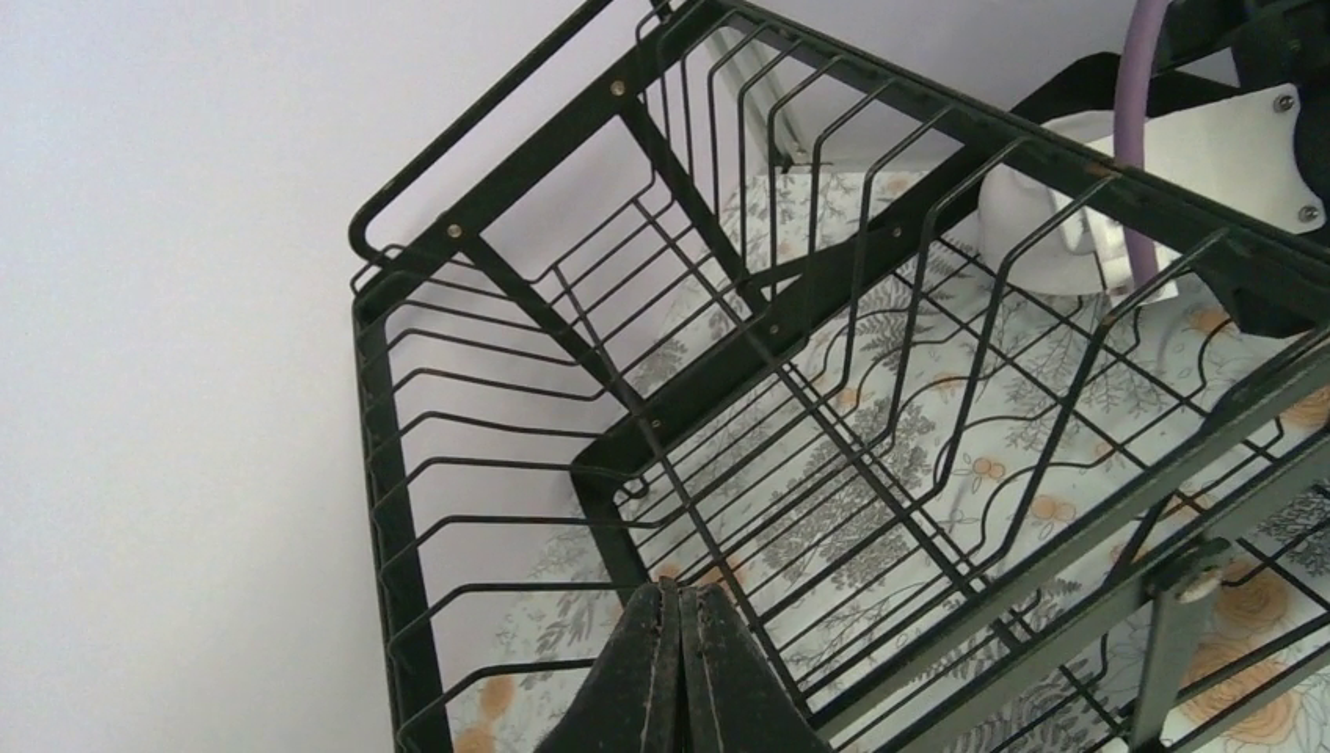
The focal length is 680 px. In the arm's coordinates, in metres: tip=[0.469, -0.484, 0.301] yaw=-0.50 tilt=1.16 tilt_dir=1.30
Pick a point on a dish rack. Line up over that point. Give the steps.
Dish rack: pixel (750, 375)
Going straight down, the gripper lands: below the image
Error right in the image: about -0.080 m
Error up in the image: about 0.244 m
Image right, in the arm's axes = (cos(yaw), sin(yaw)) = (cos(-0.50), sin(-0.50)) = (0.878, -0.479)
Image up, in the arm's axes = (-sin(yaw), cos(yaw)) = (0.479, 0.878)
Move = error right * image right + error up * image up = -0.080 * (0.878, -0.479) + 0.244 * (0.479, 0.878) = (0.047, 0.253) m
Goal = tip + move = (0.469, -0.484) + (0.047, 0.253) = (0.516, -0.231) m
Length of the move = sqrt(0.047^2 + 0.253^2) = 0.257 m
Lined up to begin with (within 0.02 m)? 0.257 >= 0.02, so no
